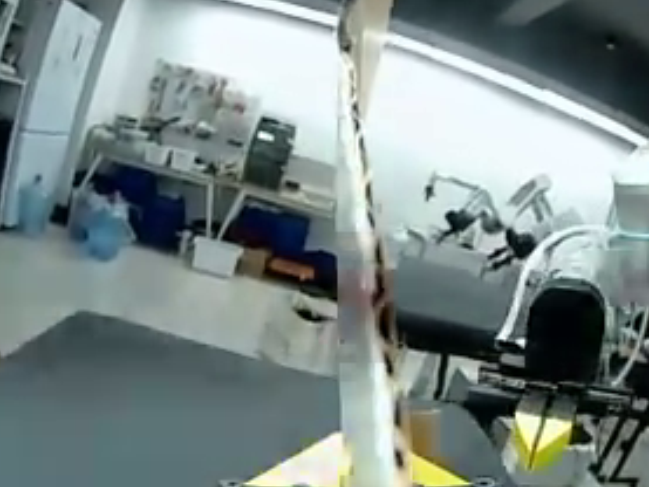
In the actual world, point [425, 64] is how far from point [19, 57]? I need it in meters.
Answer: 3.8 m
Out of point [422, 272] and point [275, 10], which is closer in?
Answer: point [422, 272]
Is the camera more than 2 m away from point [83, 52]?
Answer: yes
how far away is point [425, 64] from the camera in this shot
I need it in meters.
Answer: 4.8 m
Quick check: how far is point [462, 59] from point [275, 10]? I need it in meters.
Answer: 2.0 m
